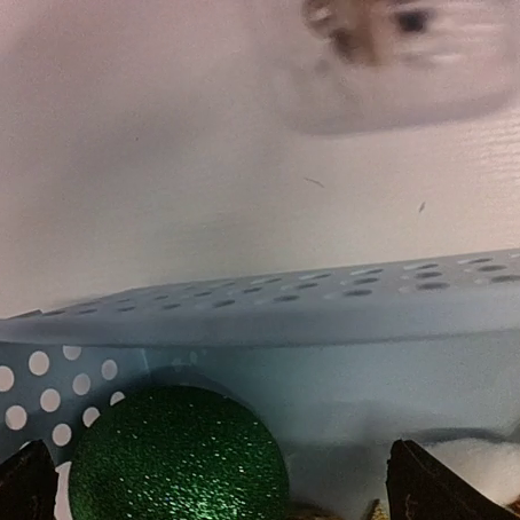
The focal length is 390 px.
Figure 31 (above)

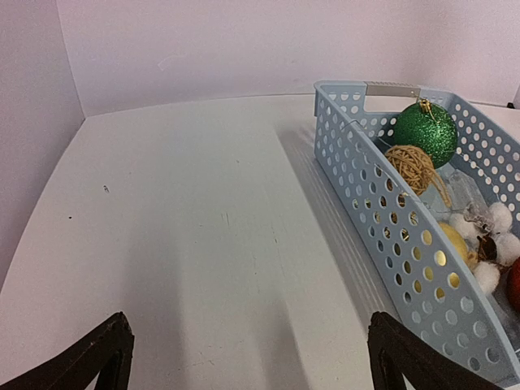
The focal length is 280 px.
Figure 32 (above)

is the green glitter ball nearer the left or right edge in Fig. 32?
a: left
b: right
b: right
